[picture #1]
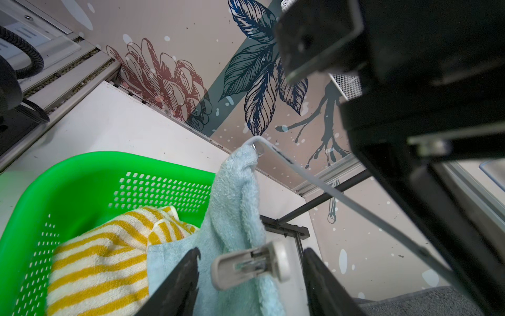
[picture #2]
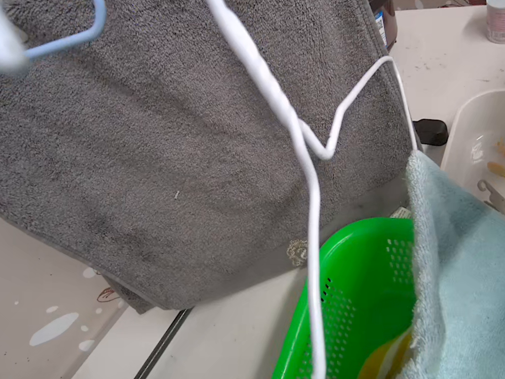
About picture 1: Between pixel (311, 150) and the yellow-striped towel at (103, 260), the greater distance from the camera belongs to pixel (311, 150).
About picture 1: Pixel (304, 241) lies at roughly 564 millimetres from the camera.
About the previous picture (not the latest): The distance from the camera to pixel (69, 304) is 142 millimetres.
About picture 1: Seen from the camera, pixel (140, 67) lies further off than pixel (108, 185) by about 207 millimetres.
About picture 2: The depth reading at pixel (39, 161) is 341 millimetres.
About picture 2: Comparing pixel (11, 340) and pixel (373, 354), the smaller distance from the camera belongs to pixel (373, 354).
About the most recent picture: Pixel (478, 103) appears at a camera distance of 420 millimetres.
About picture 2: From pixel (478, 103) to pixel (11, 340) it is 738 millimetres.
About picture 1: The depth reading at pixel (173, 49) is 402 millimetres.
